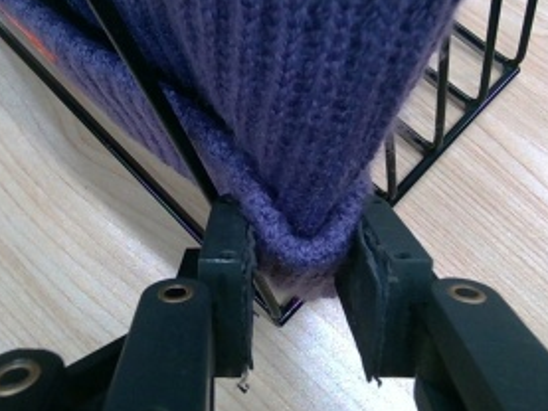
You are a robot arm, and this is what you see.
Prompt: Tell me the distance from the viewpoint to the surface at (56,10).
(a) 0.093 meters
(b) 0.141 meters
Response: a

Prompt: Between the surface at (299,287) and the surface at (38,238), how much farther out is the latter?
(a) 0.241 meters
(b) 0.061 meters
(c) 0.152 meters
(d) 0.096 meters
Response: b

Prompt: Which is closer to the camera if you compare the surface at (86,42) and the surface at (10,251)?
(a) the surface at (10,251)
(b) the surface at (86,42)
Response: b

Prompt: I want to know how far the surface at (299,287) is from the surface at (547,299).
(a) 0.225 meters
(b) 0.066 meters
(c) 0.121 meters
Response: c

Prompt: I want to know how far the surface at (56,10) is from the surface at (44,307).
(a) 0.188 meters
(b) 0.341 meters
(c) 0.104 meters
Response: c

Prompt: How far does the surface at (44,307) lie from the point of view of this shot?
(a) 0.150 meters
(b) 0.098 meters
Response: a

Prompt: Based on this photo, what's the distance between the surface at (10,251) and the surface at (38,238)? Give it in m.
Response: 0.011 meters

Prompt: How much distance separates the camera from the surface at (547,299)?
(a) 0.046 meters
(b) 0.167 meters
(c) 0.088 meters
Response: b

